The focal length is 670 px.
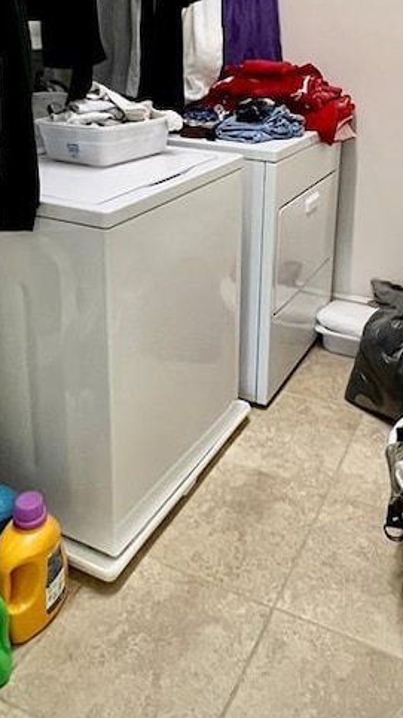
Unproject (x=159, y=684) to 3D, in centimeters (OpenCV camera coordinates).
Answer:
(-8, 63, 158)

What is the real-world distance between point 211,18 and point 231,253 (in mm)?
998

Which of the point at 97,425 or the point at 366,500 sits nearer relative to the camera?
the point at 97,425

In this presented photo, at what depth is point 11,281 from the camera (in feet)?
5.23

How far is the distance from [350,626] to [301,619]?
4.3 inches

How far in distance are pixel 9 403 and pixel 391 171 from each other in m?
1.74

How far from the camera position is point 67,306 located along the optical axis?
60.3 inches

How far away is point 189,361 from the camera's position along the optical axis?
6.22 ft

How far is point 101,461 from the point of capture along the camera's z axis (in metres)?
1.68

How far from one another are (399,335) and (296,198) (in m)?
0.58

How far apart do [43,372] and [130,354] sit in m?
0.22

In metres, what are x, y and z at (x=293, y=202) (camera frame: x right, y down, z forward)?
(0.32, -0.55, 2.23)

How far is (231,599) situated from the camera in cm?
176

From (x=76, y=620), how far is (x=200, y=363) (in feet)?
2.21

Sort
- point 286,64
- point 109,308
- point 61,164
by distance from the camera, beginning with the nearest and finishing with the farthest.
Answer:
point 109,308 < point 61,164 < point 286,64

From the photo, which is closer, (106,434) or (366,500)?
(106,434)

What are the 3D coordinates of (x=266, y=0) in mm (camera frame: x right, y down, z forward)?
(264, -1448, 2450)

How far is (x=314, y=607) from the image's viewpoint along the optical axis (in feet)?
5.70

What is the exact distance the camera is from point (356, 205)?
2.74 m

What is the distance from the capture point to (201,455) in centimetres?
213

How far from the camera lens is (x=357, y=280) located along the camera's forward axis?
9.50 feet

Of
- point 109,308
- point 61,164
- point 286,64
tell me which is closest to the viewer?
point 109,308

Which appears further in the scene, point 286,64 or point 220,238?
point 286,64
